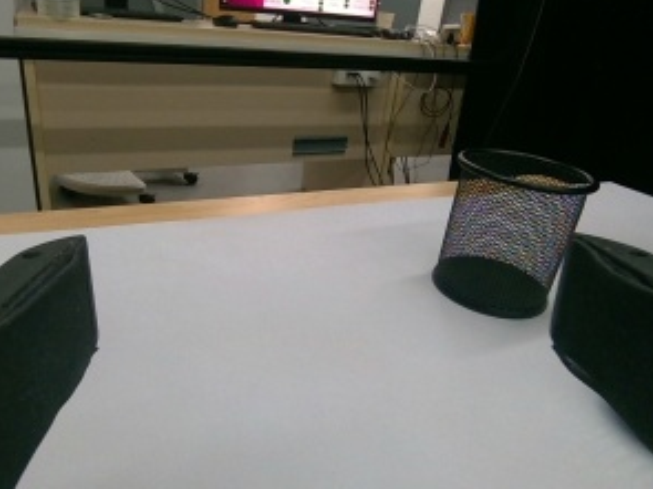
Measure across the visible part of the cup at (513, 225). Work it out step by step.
True span ~ 12.4 cm
Opposite edges: (491, 315), (531, 156)
Apparent span = sqrt((531 - 491)**2 + (315 - 156)**2) = 164 px
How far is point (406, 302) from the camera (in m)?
0.342
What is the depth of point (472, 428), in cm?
23.7
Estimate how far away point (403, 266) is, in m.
0.391
